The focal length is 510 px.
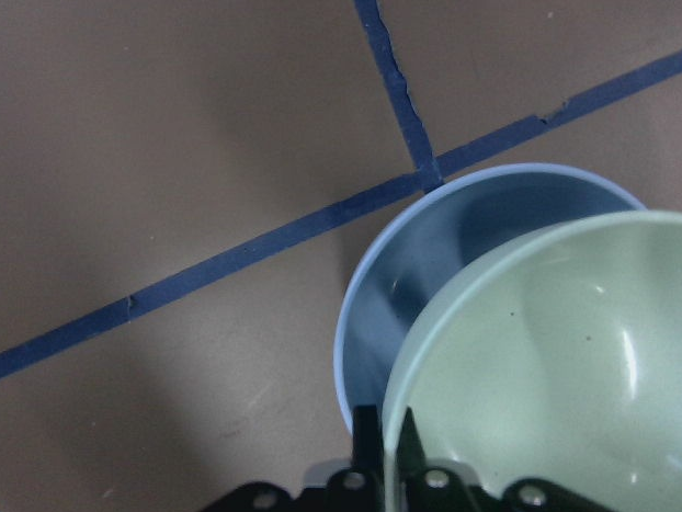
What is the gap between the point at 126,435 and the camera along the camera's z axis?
0.230 metres

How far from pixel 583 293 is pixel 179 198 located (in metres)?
0.160

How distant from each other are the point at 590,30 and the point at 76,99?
219mm

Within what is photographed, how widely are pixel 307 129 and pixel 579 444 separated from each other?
16.0 centimetres

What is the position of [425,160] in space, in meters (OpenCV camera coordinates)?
(0.038, -0.042, 0.225)

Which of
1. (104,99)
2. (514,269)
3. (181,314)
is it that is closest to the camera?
(514,269)

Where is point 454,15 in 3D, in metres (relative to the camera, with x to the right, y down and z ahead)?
(0.048, -0.101, 0.215)

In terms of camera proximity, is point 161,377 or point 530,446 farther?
point 161,377

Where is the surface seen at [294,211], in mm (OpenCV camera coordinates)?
(-20, -20, 221)

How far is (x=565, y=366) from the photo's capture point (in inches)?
7.17

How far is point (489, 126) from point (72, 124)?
17.4 centimetres

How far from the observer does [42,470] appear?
228mm

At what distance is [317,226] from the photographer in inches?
8.82

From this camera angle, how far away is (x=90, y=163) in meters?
0.206

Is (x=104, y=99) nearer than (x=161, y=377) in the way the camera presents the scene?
Yes

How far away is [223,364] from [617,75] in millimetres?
221

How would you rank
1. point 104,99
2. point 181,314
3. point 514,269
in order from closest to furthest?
point 514,269, point 104,99, point 181,314

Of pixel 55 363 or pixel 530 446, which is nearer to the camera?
pixel 530 446

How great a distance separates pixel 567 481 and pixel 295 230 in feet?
0.467

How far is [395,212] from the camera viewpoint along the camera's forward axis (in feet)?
0.747

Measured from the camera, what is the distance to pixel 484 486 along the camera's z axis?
0.603ft

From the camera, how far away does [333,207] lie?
0.223 meters

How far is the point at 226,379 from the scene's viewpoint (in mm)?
232
